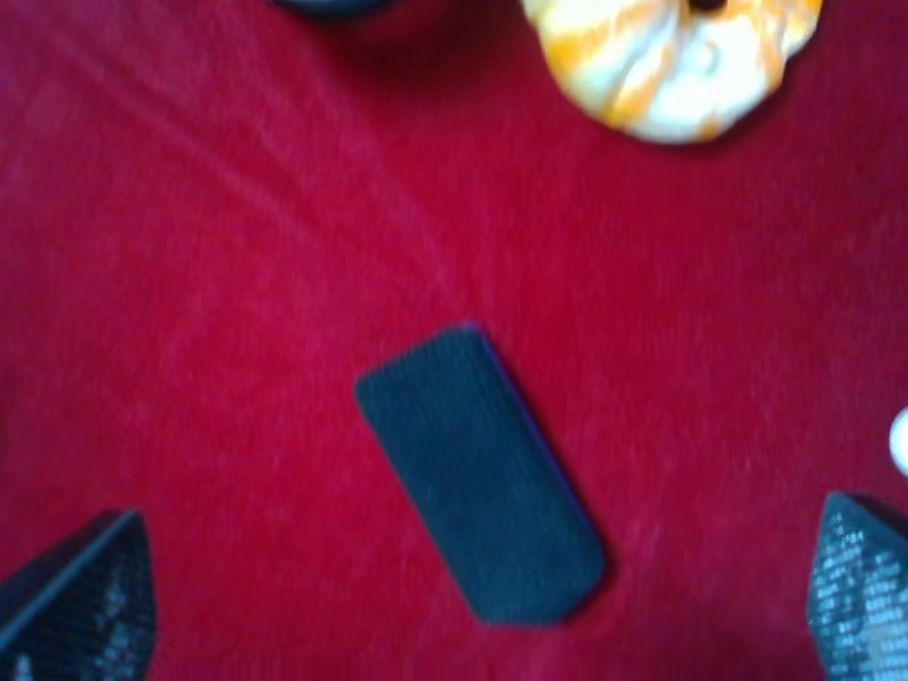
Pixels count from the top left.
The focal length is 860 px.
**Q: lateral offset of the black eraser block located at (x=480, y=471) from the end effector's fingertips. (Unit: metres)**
0.011 m right

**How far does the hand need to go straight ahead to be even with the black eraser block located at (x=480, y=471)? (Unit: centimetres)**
17.5 cm

